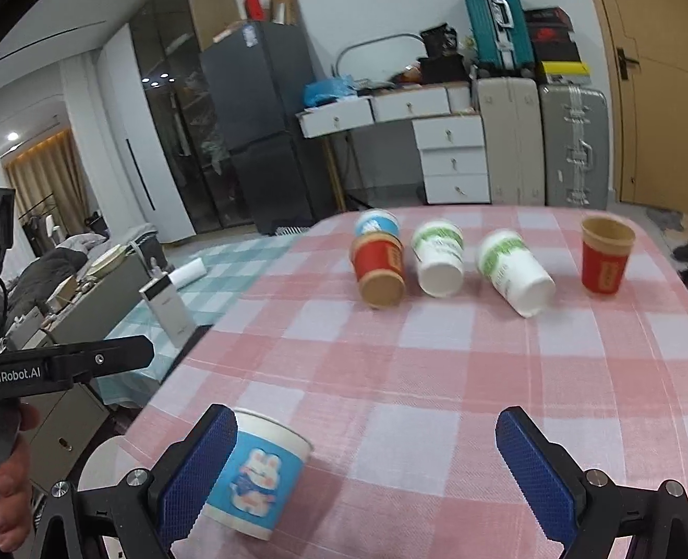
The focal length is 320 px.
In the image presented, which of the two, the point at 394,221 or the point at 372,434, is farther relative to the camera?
the point at 394,221

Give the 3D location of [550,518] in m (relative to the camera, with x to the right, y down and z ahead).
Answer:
(0.053, 0.060, 0.051)

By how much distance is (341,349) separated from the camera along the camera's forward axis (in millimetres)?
348

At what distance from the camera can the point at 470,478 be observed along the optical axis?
0.595ft

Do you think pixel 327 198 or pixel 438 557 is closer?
pixel 438 557

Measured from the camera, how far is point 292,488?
19.3 centimetres

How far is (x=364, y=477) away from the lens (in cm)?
20.9

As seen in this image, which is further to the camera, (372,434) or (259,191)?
(259,191)

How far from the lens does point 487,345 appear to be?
11.36 inches

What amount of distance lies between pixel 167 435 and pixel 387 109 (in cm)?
173.2

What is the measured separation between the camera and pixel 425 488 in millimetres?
187

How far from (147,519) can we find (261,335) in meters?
0.378

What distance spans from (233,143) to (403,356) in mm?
2170

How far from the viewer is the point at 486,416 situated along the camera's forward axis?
0.223 meters

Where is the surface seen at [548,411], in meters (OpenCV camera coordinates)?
(0.167, 0.103, 0.204)

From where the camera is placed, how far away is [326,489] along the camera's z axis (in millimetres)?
207

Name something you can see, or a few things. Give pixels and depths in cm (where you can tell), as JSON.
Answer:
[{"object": "door", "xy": [662, 87]}, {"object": "blue cup", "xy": [258, 475], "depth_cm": 17.6}]

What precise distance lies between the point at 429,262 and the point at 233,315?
0.310 m
